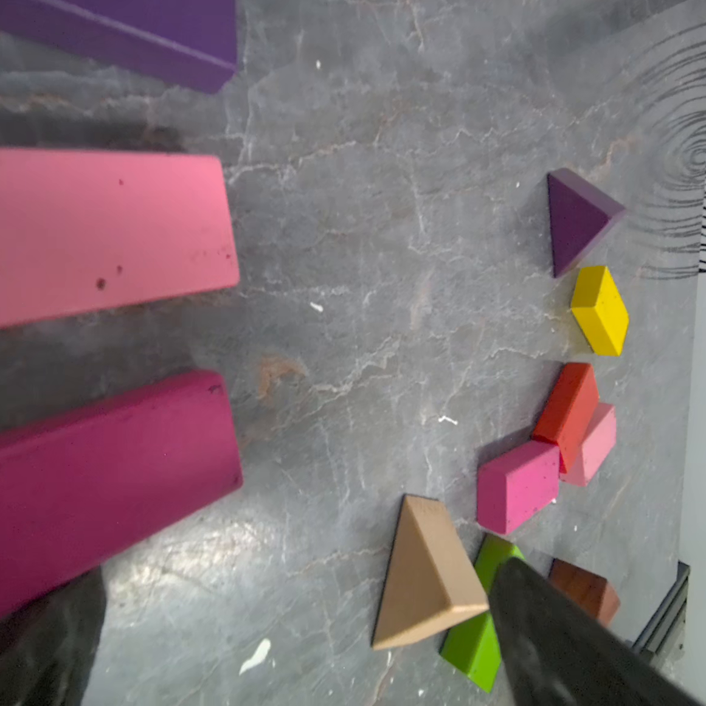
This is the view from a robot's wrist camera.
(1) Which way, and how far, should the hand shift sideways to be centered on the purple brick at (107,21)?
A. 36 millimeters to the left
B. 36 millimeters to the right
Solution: A
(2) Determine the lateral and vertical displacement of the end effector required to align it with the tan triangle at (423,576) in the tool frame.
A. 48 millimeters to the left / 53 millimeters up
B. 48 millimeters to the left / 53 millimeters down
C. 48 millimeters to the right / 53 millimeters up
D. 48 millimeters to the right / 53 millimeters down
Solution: D
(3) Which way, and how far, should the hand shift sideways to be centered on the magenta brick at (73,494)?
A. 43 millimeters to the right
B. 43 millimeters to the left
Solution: B
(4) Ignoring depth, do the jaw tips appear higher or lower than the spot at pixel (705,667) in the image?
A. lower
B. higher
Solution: B
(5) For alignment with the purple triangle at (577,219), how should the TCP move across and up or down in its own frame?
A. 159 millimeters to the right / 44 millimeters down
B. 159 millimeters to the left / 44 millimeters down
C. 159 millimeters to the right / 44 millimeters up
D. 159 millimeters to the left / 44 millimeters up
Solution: C
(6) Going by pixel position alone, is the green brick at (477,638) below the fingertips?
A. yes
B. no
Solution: A
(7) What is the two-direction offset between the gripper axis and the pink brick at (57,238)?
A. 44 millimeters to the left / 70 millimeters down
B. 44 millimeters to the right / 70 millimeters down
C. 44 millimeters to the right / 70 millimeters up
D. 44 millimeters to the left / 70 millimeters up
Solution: D
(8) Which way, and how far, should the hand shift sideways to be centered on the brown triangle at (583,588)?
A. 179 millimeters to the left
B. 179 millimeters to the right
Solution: B
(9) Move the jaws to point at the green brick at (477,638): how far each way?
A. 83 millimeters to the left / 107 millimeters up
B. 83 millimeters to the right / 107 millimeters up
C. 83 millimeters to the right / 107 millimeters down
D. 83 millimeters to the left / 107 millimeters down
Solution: C
